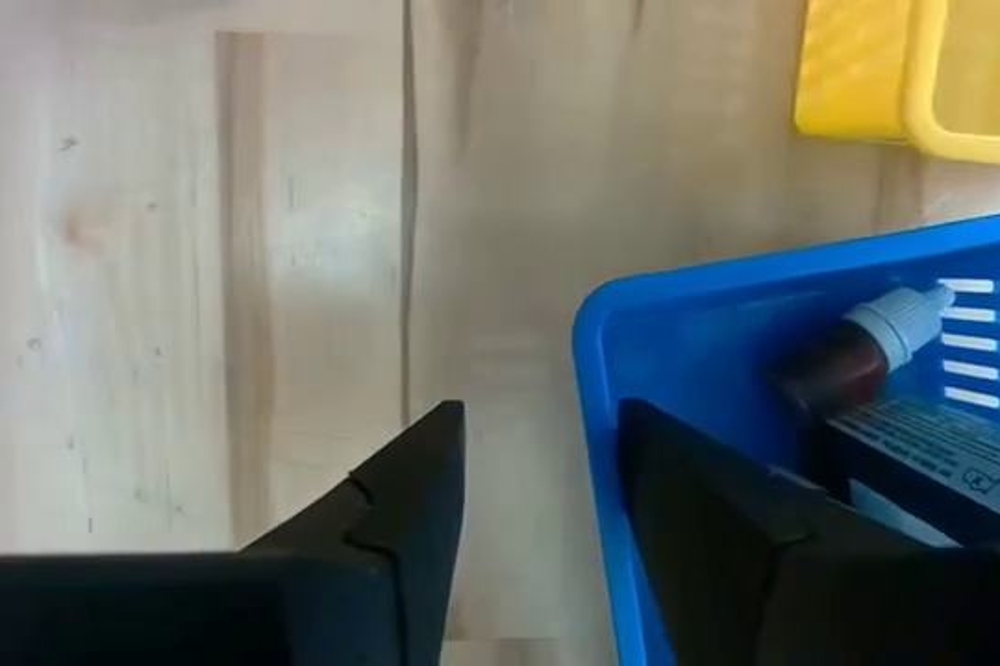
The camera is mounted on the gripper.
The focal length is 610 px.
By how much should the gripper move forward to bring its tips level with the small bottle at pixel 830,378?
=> 3.1 cm
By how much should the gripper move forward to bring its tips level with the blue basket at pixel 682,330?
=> 4.6 cm
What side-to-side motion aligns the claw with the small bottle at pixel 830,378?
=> 6.7 cm right
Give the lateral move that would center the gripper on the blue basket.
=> 3.6 cm right
